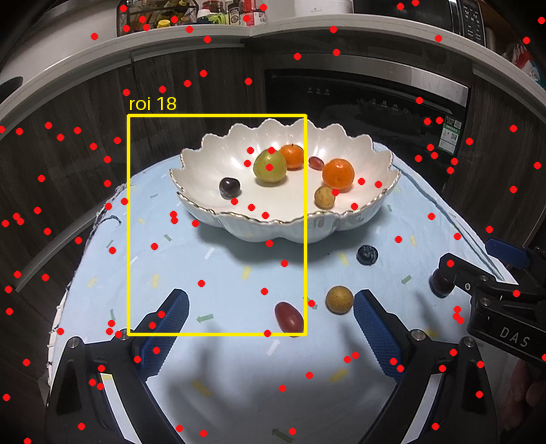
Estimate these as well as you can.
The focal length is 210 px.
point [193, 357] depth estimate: 13.7 cm
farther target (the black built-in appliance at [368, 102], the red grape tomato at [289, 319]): the black built-in appliance
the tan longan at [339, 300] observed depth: 15.2 cm
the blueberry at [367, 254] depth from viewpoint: 19.0 cm
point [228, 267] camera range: 20.3 cm
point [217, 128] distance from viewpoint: 58.2 cm
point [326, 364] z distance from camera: 12.9 cm
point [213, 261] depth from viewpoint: 20.8 cm
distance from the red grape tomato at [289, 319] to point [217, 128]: 60.8 cm
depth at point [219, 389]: 11.8 cm
